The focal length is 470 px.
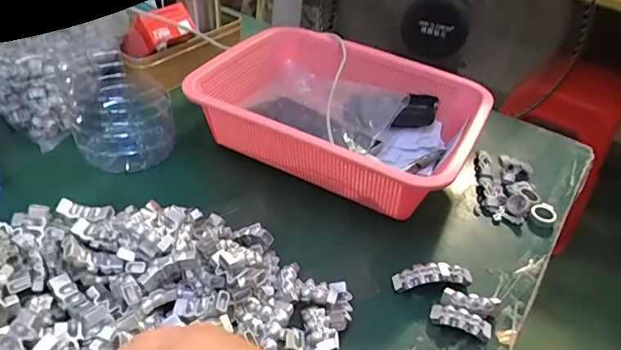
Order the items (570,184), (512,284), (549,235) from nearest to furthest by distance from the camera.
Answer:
(512,284) → (549,235) → (570,184)

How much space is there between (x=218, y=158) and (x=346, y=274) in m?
0.208

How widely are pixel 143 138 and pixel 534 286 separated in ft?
1.386

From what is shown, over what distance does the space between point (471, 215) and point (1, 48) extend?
1.749 ft

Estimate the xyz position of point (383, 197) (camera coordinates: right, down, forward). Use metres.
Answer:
(0.071, 0.022, 0.458)

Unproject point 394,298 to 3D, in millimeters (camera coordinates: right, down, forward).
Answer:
(73, 108, 410)

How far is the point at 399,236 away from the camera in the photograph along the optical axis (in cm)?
47.1

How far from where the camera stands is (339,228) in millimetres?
474

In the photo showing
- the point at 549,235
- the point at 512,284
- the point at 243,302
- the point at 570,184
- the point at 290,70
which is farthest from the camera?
the point at 290,70

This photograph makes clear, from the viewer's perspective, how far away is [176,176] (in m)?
0.516

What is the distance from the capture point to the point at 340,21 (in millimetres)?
757

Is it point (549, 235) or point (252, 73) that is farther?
point (252, 73)

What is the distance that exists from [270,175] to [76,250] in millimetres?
207

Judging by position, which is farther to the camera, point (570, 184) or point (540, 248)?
point (570, 184)

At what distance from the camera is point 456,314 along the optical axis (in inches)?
15.26

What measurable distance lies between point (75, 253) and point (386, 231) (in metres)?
0.284

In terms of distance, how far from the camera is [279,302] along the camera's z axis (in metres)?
0.370

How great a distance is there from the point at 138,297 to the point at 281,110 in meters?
0.269

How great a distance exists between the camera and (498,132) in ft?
2.005

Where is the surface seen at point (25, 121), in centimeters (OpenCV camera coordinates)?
(-31.6, -5.9, 52.4)

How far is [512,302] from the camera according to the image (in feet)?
1.375

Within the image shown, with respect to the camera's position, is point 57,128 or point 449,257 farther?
point 57,128

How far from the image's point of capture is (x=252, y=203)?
1.569 feet
